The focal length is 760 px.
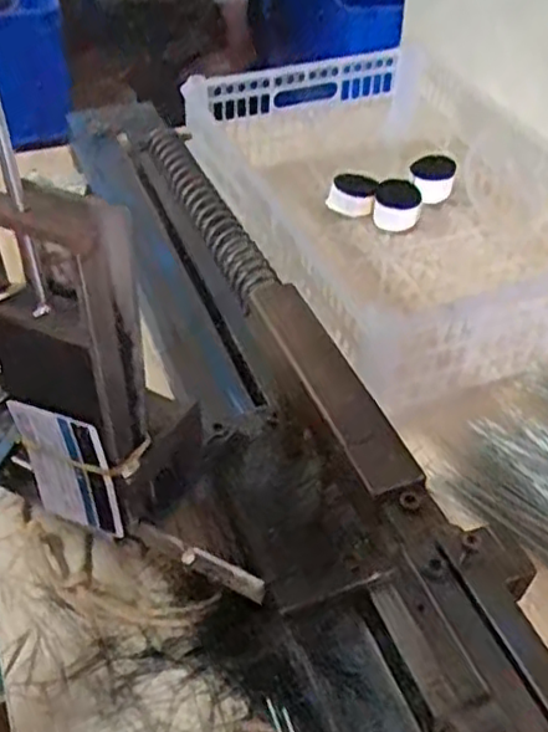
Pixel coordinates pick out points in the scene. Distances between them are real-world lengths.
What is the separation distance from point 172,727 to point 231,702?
36 mm

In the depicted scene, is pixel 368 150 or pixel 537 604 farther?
pixel 368 150

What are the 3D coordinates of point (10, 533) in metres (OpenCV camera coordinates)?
(-0.179, 0.114, 0.508)

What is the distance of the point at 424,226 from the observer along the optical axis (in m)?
0.759

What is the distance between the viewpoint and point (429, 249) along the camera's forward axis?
737mm

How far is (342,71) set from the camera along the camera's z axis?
76.8 centimetres

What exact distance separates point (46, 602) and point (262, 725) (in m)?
0.156

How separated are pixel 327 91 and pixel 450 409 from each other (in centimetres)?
36.5

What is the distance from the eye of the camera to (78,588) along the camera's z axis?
471mm

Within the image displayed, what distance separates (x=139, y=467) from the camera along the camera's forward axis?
15.48 inches

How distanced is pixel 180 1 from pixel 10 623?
1992mm

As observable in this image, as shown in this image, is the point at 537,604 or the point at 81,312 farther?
the point at 537,604

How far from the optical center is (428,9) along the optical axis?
85.1 cm

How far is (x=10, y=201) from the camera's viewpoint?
0.303 metres

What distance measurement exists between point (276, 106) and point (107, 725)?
58.5 cm

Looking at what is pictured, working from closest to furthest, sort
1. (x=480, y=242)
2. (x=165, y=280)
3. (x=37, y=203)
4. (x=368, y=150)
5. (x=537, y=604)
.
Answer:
(x=37, y=203) < (x=537, y=604) < (x=165, y=280) < (x=480, y=242) < (x=368, y=150)

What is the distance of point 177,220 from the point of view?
0.662 meters

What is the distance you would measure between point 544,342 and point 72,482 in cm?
40.9

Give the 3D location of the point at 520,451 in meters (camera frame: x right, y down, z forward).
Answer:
(0.178, 0.062, 0.543)

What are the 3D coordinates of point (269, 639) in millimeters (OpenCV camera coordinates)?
(-3, 162, 440)

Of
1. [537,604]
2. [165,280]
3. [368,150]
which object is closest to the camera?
[537,604]

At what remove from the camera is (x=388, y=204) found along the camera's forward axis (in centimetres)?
75.7

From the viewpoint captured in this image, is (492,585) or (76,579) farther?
(76,579)
